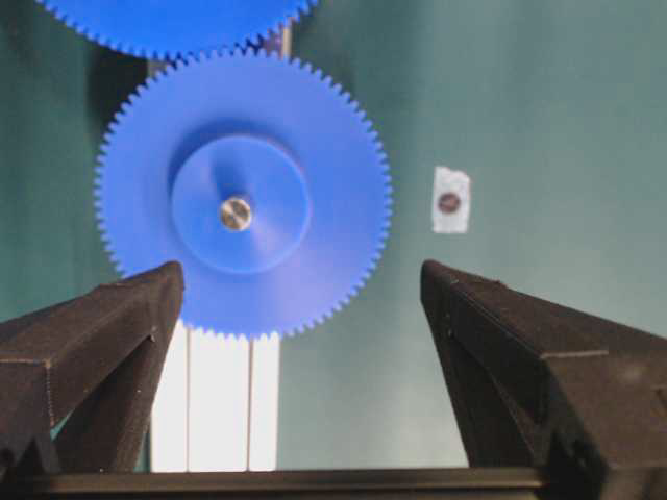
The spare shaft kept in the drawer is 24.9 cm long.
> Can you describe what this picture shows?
Two dark gripper fingers reach over a green surface where a toothed blue gear sits on a metal pin above a pale, grooved strip, with part of another blue gear at the top edge.
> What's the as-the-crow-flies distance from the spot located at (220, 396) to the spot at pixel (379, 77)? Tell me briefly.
About 176mm, straight-line.
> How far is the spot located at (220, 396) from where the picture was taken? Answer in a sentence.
Its depth is about 334mm.
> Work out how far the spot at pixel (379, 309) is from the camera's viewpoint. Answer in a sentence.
The spot at pixel (379, 309) sits about 343mm away.
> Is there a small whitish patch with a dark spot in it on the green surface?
Yes, there is.
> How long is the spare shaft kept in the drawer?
24.9 cm
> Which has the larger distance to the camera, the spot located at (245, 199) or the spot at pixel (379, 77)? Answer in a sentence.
The spot at pixel (379, 77) is more distant.
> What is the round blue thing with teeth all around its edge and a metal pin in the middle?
It is a blue gear wheel.
